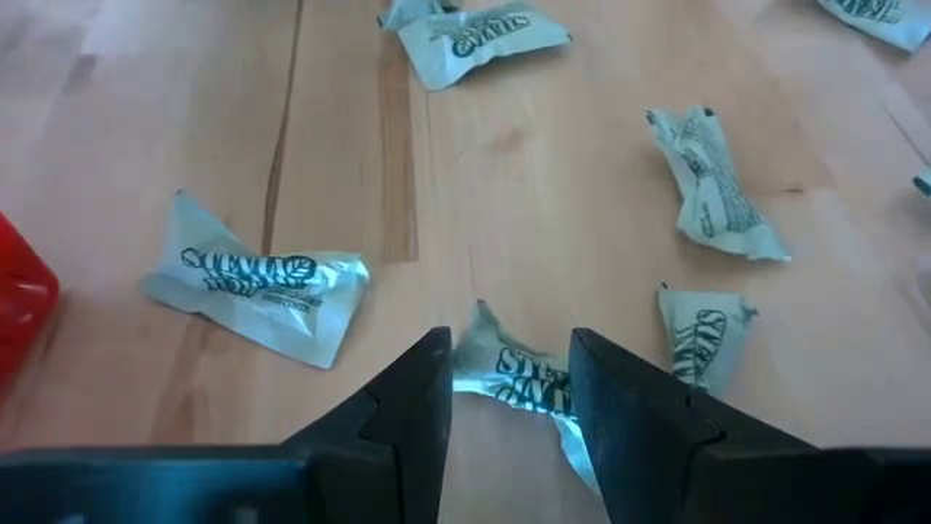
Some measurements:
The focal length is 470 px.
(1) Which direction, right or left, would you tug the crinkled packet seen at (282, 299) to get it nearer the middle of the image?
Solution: Right
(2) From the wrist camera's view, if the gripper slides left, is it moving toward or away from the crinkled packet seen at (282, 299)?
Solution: Toward
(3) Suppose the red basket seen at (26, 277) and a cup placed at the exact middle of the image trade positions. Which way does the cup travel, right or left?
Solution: Left
